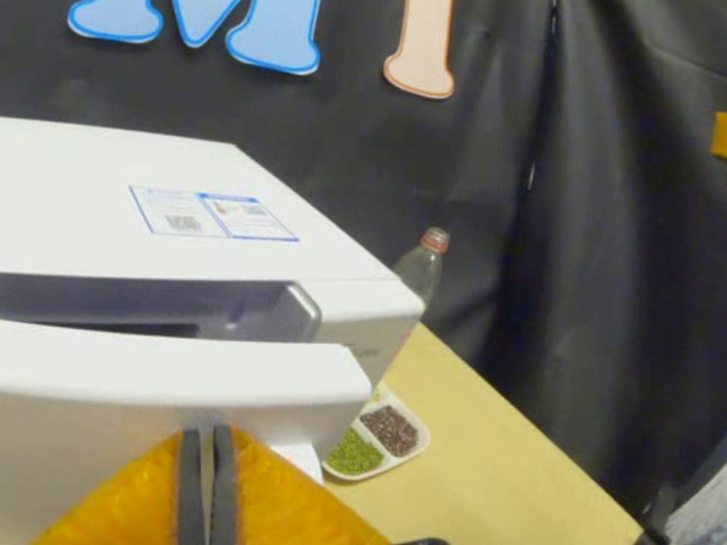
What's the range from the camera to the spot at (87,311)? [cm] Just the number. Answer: 16.1
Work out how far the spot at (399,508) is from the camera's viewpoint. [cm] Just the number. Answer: 42.1
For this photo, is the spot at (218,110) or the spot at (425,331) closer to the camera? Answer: spot at (218,110)
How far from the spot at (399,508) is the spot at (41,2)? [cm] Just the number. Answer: 73.3
